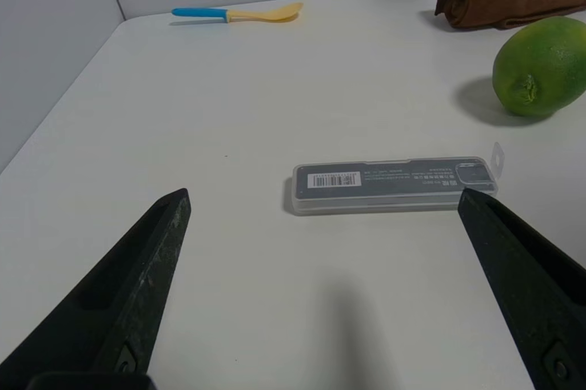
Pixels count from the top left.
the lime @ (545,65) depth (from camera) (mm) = 245
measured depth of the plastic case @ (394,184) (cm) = 23
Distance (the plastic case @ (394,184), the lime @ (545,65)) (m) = 0.13
